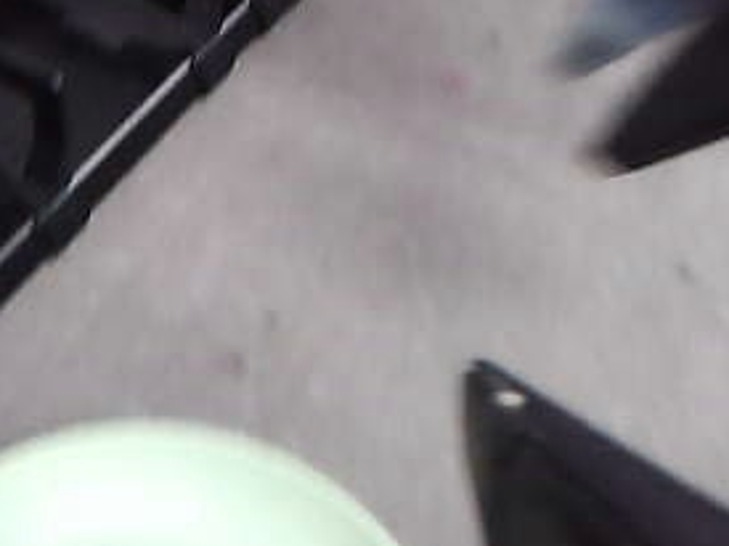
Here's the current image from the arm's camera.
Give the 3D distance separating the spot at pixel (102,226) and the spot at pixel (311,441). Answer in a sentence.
The distance separating the spot at pixel (102,226) and the spot at pixel (311,441) is roughly 4.9 in.

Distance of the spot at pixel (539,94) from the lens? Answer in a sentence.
In this image, the depth of the spot at pixel (539,94) is roughly 21.7 in.

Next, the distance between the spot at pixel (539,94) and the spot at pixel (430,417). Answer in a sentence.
Going straight from the spot at pixel (539,94) to the spot at pixel (430,417) covers 7.0 in.

